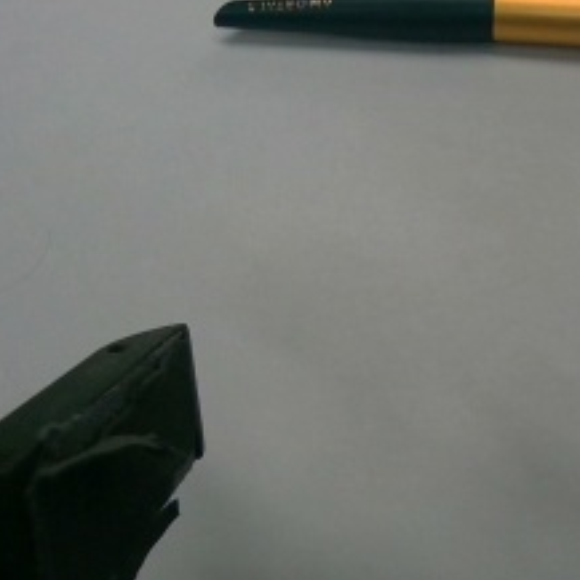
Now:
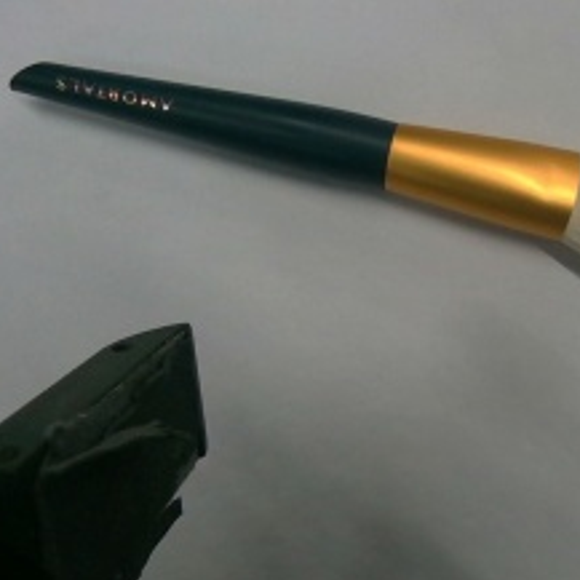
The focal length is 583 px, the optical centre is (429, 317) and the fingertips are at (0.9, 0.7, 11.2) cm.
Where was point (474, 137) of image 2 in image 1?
out of view
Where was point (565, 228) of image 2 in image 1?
out of view
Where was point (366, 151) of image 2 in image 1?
[477, 5]
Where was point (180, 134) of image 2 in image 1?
[337, 34]
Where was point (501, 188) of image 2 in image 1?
out of view
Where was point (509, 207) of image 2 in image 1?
out of view
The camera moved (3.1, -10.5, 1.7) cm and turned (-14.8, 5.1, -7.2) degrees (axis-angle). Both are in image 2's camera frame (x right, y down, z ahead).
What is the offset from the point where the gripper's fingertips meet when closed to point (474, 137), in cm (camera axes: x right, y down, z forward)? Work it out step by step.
In image 1: out of view, so can't triangulate
Depth ≈ 14.4 cm
Right of the camera = (x − centre x) × depth / focal length = (474 − 429) × 14.4 / 583 = 1.1 cm
Down from the camera = (y − centre y) × depth / focal length = (137 − 317) × 14.4 / 583 = -4.4 cm
Offset = (right, down, depth) − fingertips = (1.1, -4.4, 14.4) − (0.9, 0.7, 11.2) = (0.2, -5.1, 3.2) cm
Between the fingers? no
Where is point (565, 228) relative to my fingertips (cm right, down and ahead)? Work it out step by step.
In image 1: out of view, so can't triangulate
Depth ≈ 14.3 cm
Right of the camera = (x − centre x) × depth / focal length = (565 − 429) × 14.3 / 583 = 3.3 cm
Down from the camera = (y − centre y) × depth / focal length = (228 − 317) × 14.3 / 583 = -2.2 cm
Offset = (right, down, depth) − fingertips = (3.3, -2.2, 14.3) − (0.9, 0.7, 11.2) = (2.4, -2.9, 3.1) cm
Between the fingers? no
